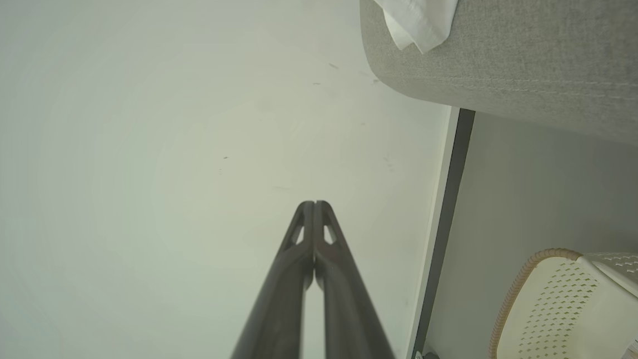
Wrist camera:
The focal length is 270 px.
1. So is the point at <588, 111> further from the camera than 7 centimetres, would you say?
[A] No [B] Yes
[B] Yes
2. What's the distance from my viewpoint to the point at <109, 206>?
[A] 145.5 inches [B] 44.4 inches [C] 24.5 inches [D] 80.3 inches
[C] 24.5 inches
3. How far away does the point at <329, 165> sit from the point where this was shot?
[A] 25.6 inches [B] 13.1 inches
[A] 25.6 inches
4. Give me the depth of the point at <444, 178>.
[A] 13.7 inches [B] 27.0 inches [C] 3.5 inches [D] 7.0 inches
[B] 27.0 inches
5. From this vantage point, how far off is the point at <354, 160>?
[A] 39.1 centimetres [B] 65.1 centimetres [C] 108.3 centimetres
[B] 65.1 centimetres
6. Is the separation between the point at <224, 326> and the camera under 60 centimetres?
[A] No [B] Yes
[A] No
